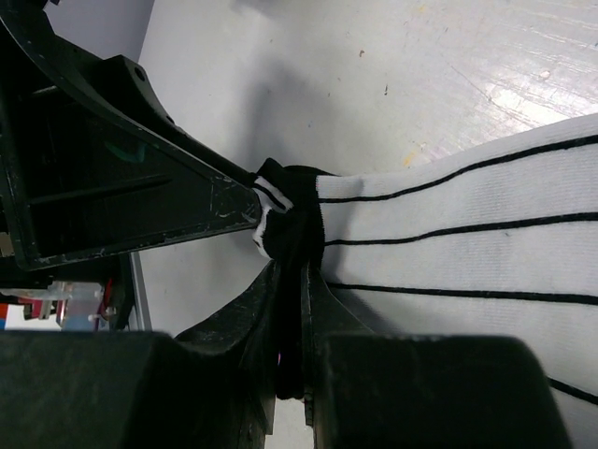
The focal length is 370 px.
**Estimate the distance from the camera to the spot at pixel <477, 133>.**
~0.108 m

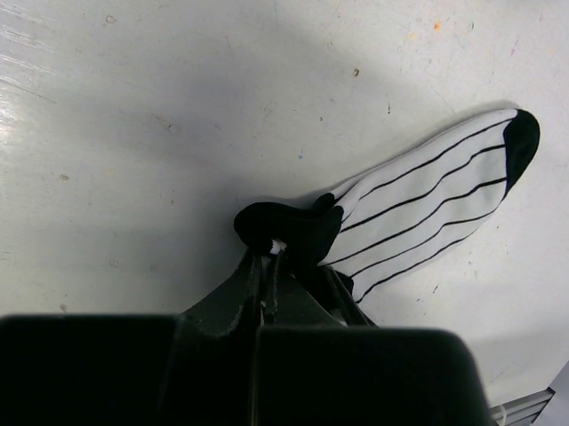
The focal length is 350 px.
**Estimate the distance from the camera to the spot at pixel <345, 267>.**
~0.185 m

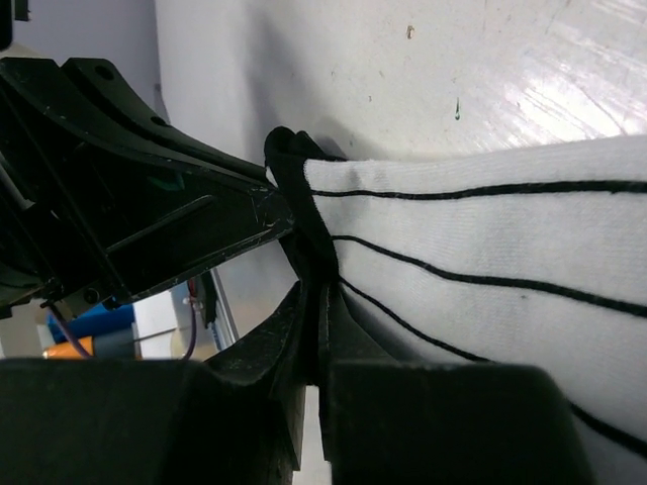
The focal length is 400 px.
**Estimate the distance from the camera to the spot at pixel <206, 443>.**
~0.042 m

